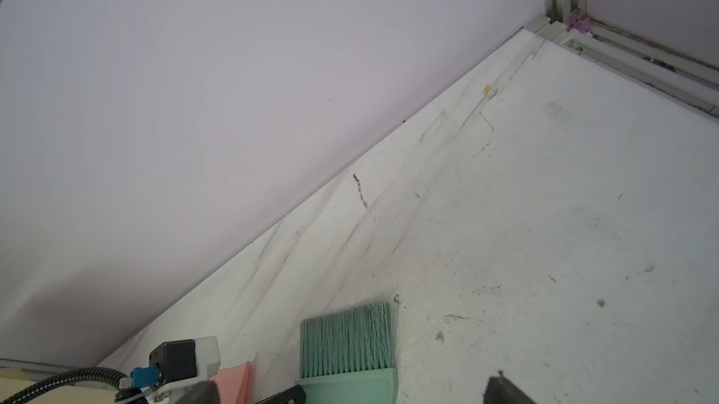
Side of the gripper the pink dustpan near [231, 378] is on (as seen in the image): left
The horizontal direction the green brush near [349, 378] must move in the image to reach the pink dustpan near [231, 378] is left.
